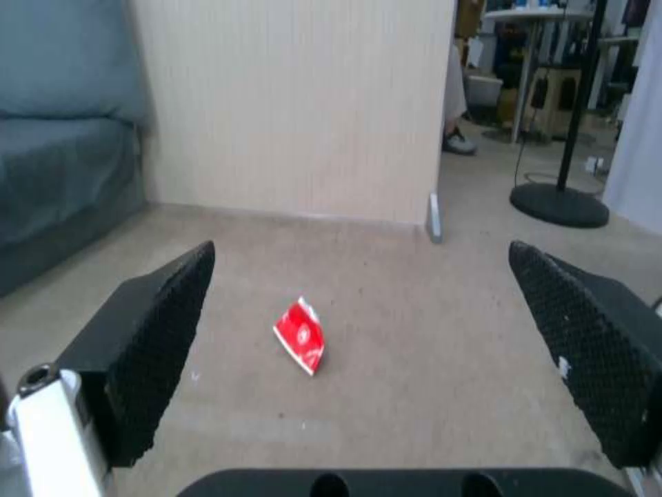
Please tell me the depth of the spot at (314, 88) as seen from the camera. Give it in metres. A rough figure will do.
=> about 1.26 metres
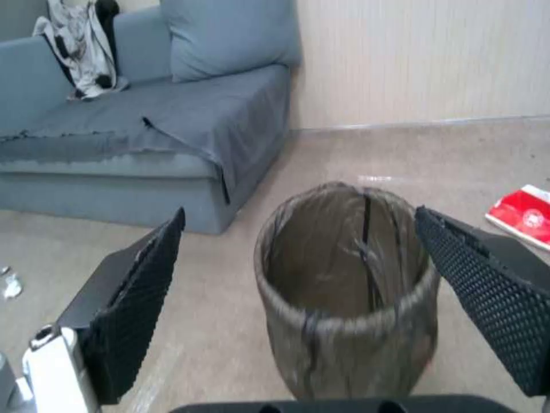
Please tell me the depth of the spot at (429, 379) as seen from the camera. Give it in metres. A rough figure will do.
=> about 0.50 metres
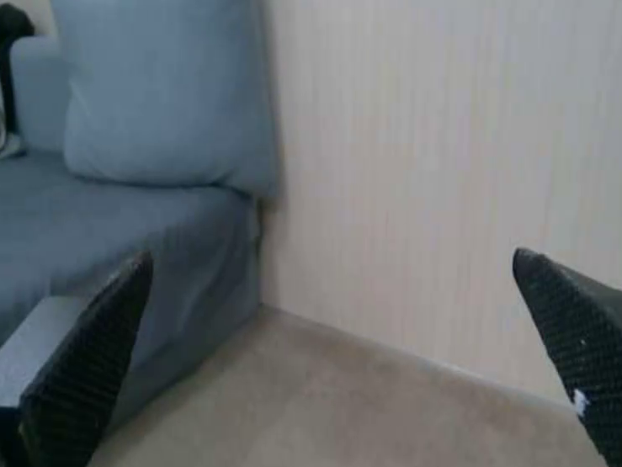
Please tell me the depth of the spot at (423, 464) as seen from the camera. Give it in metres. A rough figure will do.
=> about 0.71 metres
